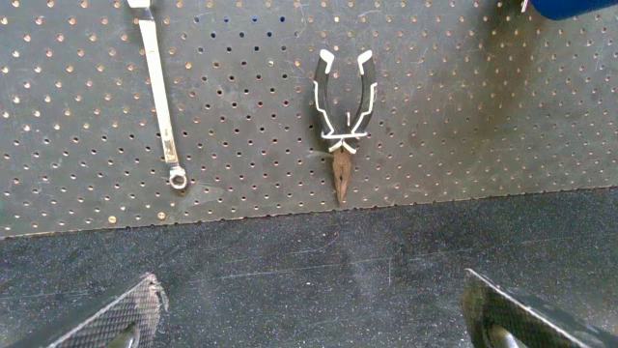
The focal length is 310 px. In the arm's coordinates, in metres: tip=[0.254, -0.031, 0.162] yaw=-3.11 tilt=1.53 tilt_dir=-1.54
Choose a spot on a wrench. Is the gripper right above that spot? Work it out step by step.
Wrench: at (166, 130)
Spot straight below the gripper: below the image
Error right in the image ≈ -0.149 m
Error up in the image ≈ 0.220 m
Image right, in the arm's axes = (cos(yaw), sin(yaw)) = (cos(-3.11), sin(-3.11)) = (-1.000, -0.032)
Image up, in the arm's axes = (-sin(yaw), cos(yaw)) = (0.032, -1.000)
Move = error right × image right + error up × image up = -0.149 × (-1.000, -0.032) + 0.220 × (0.032, -1.000) = (0.156, -0.215) m
New position = tip + move = (0.254, -0.031) + (0.156, -0.215) = (0.410, -0.246) m
Distance to move = √(0.156² + (-0.215)²) = 0.266 m
Lined up (within 0.02 m)? 0.266 ≥ 0.02, so no
